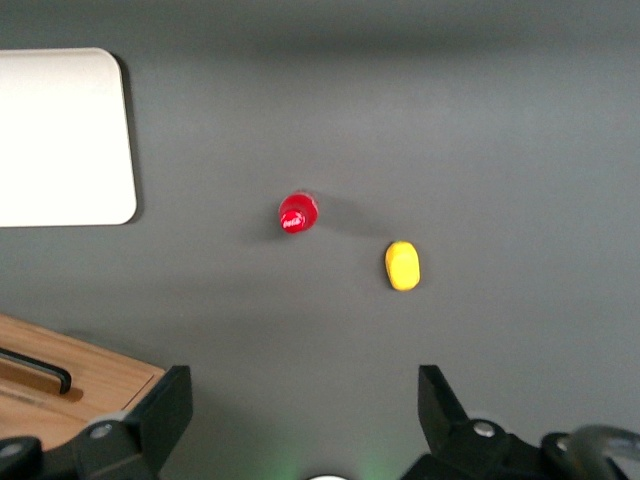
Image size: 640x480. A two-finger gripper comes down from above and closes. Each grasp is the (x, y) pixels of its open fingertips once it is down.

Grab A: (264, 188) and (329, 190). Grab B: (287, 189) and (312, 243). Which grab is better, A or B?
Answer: B

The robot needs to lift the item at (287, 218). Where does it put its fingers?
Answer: [[263, 212], [328, 216]]

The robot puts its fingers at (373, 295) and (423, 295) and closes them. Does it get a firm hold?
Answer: No

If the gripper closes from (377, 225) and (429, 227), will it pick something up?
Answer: No

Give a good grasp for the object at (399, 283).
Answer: [[379, 264], [422, 262]]

